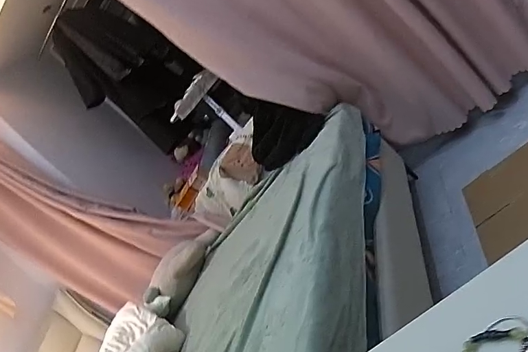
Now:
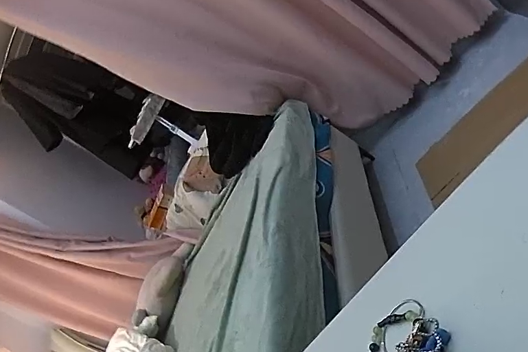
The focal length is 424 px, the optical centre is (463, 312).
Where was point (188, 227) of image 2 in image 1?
[216, 214]
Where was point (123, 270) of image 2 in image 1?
[143, 245]
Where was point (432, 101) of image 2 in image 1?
[485, 129]
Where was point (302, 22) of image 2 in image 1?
[370, 26]
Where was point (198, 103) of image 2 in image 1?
[251, 88]
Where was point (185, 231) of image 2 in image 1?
[213, 217]
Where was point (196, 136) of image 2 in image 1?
[241, 123]
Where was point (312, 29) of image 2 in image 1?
[378, 35]
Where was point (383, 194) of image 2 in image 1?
[424, 214]
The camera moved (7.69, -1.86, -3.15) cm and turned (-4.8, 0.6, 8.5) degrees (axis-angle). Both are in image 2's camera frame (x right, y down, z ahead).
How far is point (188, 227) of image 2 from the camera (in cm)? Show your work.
Match in image 1: (216, 214)
Lens distortion: too large to triangulate
Depth ≈ 168.6 cm
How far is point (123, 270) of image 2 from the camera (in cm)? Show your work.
Match in image 1: (143, 245)
Lens distortion: too large to triangulate
Depth ≈ 163.4 cm
